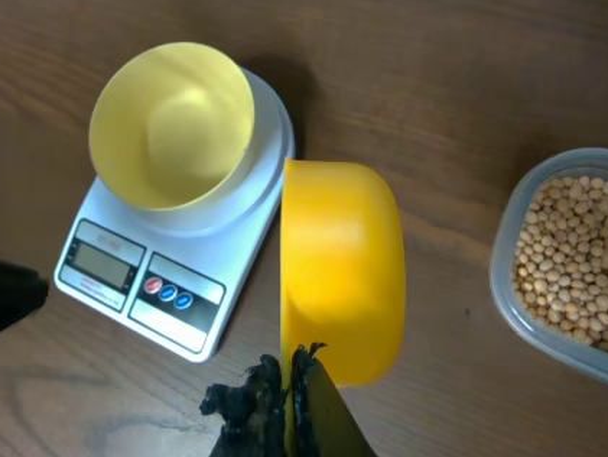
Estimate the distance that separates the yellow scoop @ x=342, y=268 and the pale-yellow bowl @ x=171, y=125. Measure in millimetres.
278 mm

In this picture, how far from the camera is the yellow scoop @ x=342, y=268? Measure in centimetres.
11.4 cm

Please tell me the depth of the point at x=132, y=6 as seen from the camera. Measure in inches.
17.3 in

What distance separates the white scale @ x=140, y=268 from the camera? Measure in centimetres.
35.7 cm

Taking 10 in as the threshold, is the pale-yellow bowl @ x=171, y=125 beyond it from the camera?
yes

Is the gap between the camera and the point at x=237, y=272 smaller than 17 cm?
no

